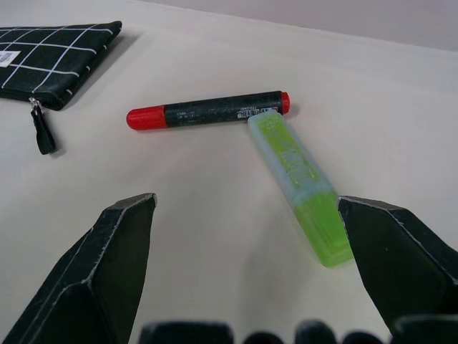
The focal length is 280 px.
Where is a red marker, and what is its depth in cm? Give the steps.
Location: (237, 107)
Endpoints: (126, 121), (289, 102)
Span in the image = √((289 - 126)² + (121 - 102)²) = 164 px
Actual span ≈ 12.6 cm
Depth = focal length × actual span / span in the image = 280 × 12.6 / 164 = 21.5 cm
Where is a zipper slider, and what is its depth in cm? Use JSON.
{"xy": [46, 145], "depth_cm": 22.4}
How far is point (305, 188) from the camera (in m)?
0.164
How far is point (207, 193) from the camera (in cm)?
18.6
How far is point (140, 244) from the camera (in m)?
0.083
